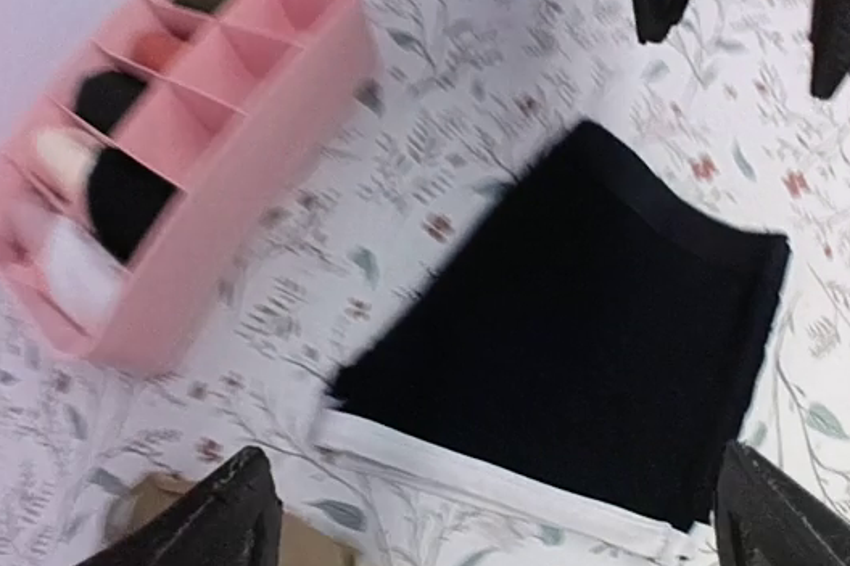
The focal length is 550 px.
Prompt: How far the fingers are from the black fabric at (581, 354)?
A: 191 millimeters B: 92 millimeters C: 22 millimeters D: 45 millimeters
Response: A

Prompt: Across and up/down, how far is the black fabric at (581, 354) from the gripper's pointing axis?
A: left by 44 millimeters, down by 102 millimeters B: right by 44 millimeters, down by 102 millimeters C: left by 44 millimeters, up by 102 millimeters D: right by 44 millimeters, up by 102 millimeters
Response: B

